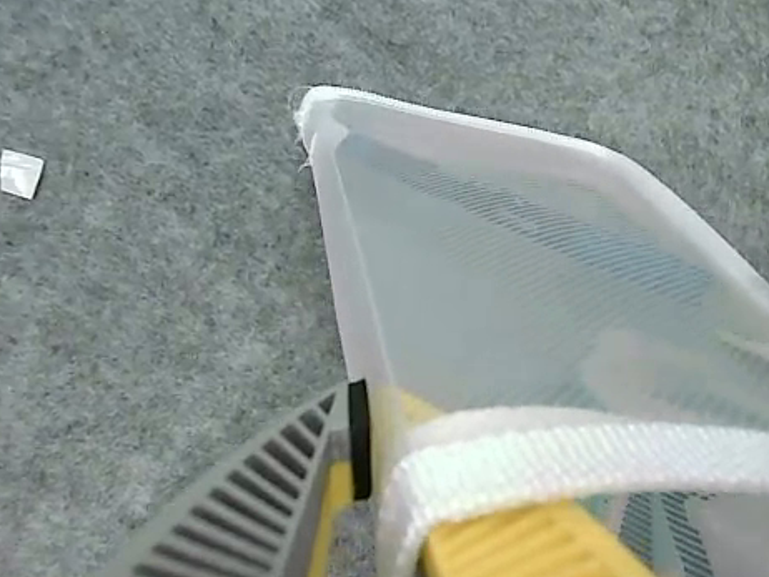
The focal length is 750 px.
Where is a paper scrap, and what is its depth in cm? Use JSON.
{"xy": [22, 173], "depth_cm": 25.3}
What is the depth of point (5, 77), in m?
0.254
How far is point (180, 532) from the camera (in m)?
0.090
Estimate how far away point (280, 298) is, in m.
0.269
